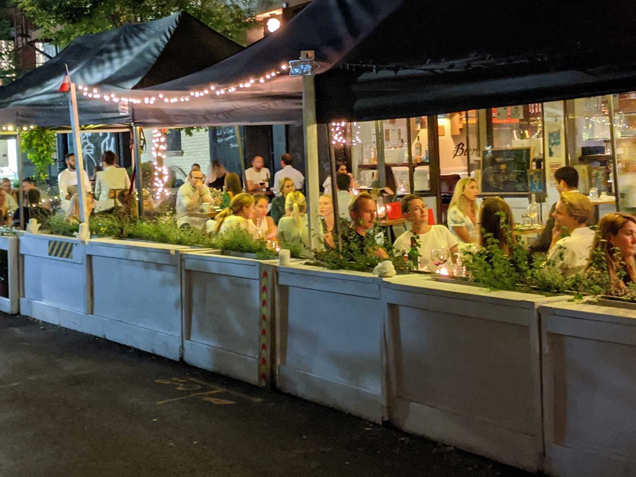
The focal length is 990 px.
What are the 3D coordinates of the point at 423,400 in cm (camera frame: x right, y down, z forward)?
(68, 105, 644)

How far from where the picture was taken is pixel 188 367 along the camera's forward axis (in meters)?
8.77

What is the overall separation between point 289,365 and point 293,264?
787mm

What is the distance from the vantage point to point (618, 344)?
5.15 m

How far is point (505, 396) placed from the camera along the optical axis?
5830 mm

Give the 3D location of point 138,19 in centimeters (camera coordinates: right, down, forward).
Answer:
(-294, -357, 1588)

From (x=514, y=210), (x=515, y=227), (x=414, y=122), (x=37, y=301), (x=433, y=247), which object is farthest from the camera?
(x=414, y=122)

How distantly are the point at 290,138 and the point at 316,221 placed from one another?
1078cm

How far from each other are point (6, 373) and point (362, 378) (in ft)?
11.5

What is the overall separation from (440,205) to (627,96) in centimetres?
474

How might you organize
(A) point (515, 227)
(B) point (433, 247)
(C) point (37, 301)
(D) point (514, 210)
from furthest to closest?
(D) point (514, 210) > (C) point (37, 301) > (A) point (515, 227) > (B) point (433, 247)

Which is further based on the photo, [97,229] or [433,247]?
[97,229]

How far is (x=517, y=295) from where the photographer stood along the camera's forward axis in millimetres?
5849

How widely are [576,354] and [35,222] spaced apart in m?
8.51

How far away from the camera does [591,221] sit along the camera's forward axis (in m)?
9.57

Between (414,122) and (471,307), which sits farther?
(414,122)

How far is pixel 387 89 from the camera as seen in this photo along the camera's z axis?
705 cm

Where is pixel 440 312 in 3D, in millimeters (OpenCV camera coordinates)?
(769, 464, 6241)

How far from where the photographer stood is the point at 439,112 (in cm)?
654

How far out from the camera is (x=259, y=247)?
8.43 m

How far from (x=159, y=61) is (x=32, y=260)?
2.84 meters

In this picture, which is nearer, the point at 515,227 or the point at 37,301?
the point at 515,227

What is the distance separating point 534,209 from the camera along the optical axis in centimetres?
1207
